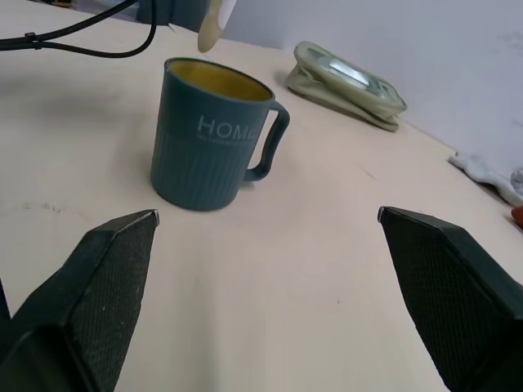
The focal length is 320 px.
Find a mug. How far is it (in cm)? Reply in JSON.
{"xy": [214, 135], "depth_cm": 21.0}
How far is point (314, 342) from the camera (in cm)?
18.8
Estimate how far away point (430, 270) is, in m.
0.075
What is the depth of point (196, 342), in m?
0.167
